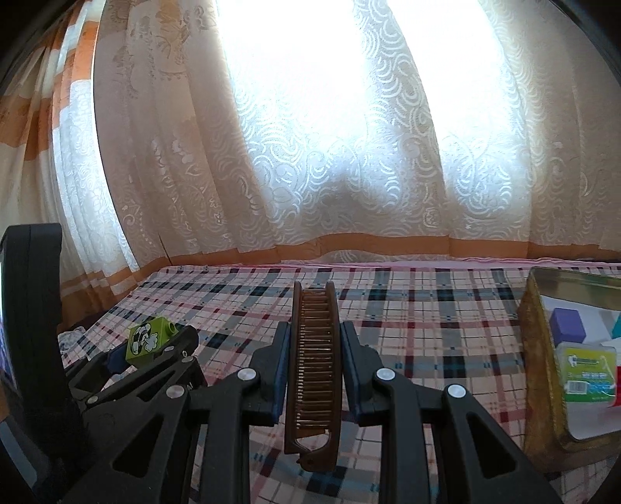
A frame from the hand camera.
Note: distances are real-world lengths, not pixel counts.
From the spot at (472,223) to the spot at (396,207) it is 0.12 m.
Comparing the spot at (116,329) with the spot at (355,412), the object at greater depth is the spot at (116,329).
Between the spot at (243,239) and the spot at (360,146), the lens is nearest to the spot at (360,146).
